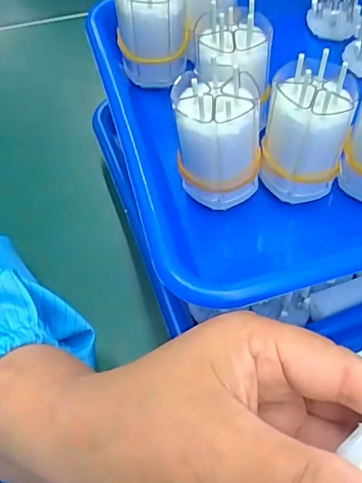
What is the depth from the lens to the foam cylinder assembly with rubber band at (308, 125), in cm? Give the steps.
Opposite edges: (326, 47), (299, 203)
Actual size across the line of sight ≈ 7.7 cm
Size in the image = √((326 - 299)² + (203 - 47)²) = 158 px
Focal length ≈ 500 px
Depth = focal length × actual size / size in the image = 500 × 7.7 / 158 = 24.4 cm
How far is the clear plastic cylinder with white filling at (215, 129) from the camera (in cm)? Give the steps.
Opposite edges: (215, 64), (229, 208)
Actual size across the line of sight ≈ 7.1 cm
Size in the image = √((229 - 215)² + (208 - 64)²) = 145 px
Depth = focal length × actual size / size in the image = 500 × 7.1 / 145 = 24.5 cm
